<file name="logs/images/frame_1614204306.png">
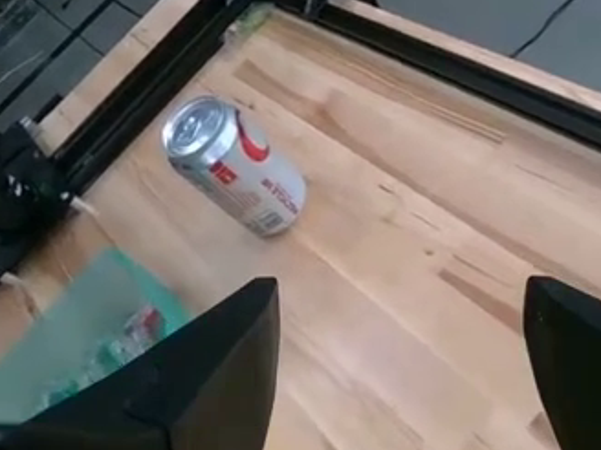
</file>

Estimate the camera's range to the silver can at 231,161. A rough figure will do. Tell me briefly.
It's roughly 43 cm from the lens.
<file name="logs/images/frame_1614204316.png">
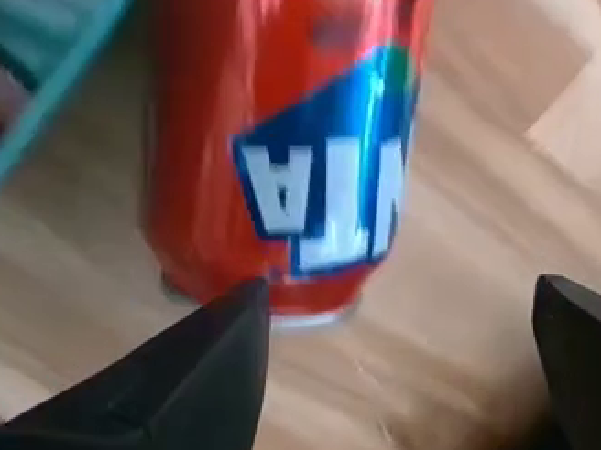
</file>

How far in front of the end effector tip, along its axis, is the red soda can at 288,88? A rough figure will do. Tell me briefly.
It's 2 cm.
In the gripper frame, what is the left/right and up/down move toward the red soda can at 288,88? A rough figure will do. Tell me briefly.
Shift 2 cm left and 4 cm up.
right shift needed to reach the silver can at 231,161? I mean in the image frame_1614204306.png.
No
